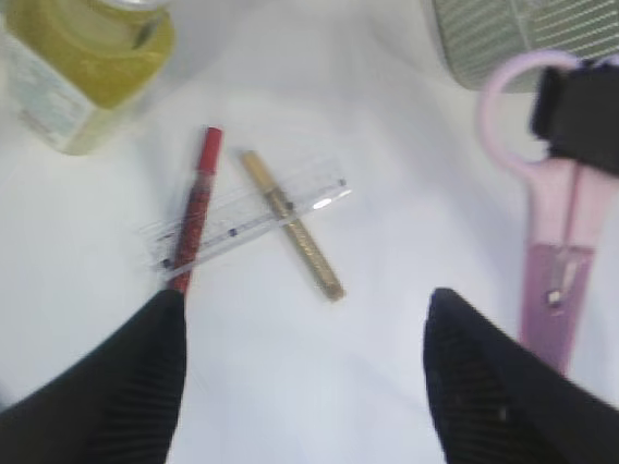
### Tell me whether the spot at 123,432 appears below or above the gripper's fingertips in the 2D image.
below

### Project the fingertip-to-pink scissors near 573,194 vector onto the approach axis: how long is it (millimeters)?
roughly 132 millimeters

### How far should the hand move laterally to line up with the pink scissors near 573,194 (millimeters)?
right: 125 millimeters

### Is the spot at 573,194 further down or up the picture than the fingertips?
up

